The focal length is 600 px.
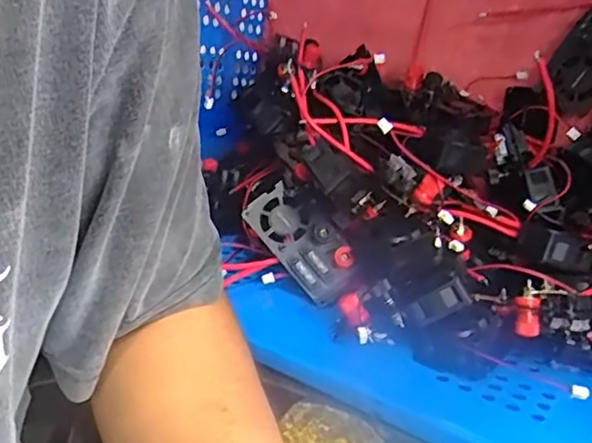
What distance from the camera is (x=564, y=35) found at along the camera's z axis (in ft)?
1.691

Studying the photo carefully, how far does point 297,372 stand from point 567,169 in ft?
0.825

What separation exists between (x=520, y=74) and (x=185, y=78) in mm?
390

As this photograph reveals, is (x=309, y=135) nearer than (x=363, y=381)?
No

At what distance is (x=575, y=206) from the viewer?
48.3 centimetres

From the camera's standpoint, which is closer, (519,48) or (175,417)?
(175,417)

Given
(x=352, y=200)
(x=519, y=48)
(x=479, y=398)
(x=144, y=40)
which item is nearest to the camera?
(x=144, y=40)

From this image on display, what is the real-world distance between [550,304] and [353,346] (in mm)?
129

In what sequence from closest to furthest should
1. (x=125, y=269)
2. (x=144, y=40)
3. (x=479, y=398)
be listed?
(x=144, y=40) → (x=125, y=269) → (x=479, y=398)

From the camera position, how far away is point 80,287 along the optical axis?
27.5cm

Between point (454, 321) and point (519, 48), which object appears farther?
point (519, 48)

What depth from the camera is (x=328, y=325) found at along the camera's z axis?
1.384 ft

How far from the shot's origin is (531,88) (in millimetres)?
528

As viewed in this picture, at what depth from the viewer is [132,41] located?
218 mm

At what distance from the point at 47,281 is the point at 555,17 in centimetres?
47.3

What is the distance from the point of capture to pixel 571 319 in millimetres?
383

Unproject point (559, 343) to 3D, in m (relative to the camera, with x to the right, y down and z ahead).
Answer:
(0.180, 0.083, 0.411)

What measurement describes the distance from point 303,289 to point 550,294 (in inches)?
6.75

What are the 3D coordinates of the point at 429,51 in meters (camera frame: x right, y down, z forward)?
(0.130, -0.166, 0.589)

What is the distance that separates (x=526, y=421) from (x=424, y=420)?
0.059m

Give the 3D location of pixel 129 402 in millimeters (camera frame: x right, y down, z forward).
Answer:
(-79, 87, 288)

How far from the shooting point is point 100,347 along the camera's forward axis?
0.289 m

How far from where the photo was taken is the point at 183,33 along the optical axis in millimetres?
253
